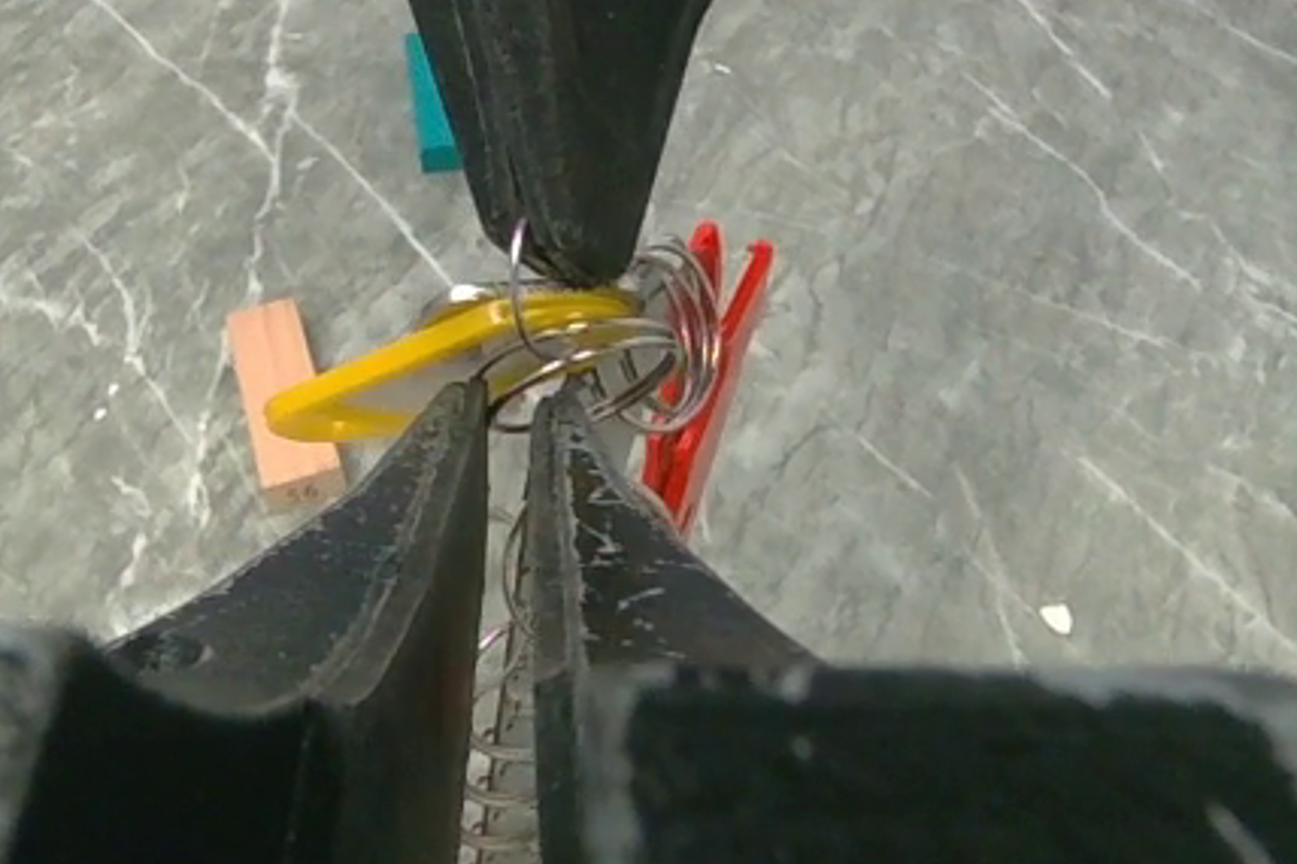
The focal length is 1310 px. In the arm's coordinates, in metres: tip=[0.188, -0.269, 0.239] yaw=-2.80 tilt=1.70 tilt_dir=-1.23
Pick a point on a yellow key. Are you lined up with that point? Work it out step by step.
Yellow key: pixel (450, 365)
Spot straight below the gripper: (510, 413)
Error right in the picture: about -0.006 m
Error up in the picture: about 0.001 m
Picture right, in the arm's axes = (cos(yaw), sin(yaw)) = (cos(-2.80), sin(-2.80)) = (-0.942, -0.335)
Picture up, in the arm's axes = (-sin(yaw), cos(yaw)) = (0.335, -0.942)
Move = error right * picture right + error up * picture up = -0.006 * (-0.942, -0.335) + 0.001 * (0.335, -0.942) = (0.006, 0.001) m
New position = tip + move = (0.188, -0.269) + (0.006, 0.001) = (0.194, -0.268) m
Length of the move = sqrt(0.006^2 + 0.001^2) = 0.006 m
Lined up (within 0.02 m)? 0.006 < 0.02, so yes
